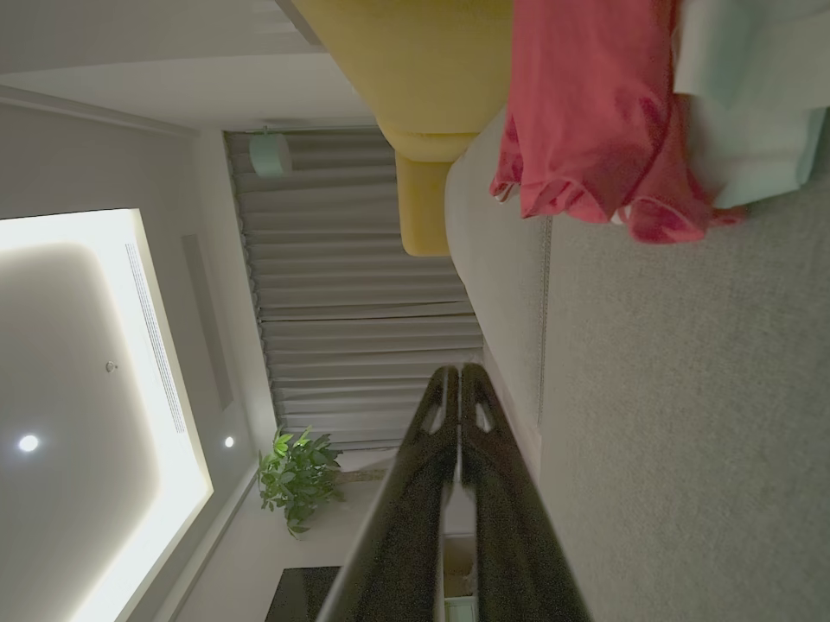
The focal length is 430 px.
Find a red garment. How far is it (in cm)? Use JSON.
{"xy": [595, 158], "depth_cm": 14.1}
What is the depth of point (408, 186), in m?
2.662
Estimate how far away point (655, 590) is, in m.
0.209
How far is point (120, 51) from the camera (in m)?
1.483
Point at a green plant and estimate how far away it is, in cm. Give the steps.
Position in the image: (299, 469)
Opposite edges: (262, 507), (330, 449)
Apparent size = √((330 - 262)² + (507 - 449)²) = 89 px
Actual size ≈ 71.7 cm
Distance = focal length · actual size / apparent size = 430 · 71.7 / 89 = 346.4 cm
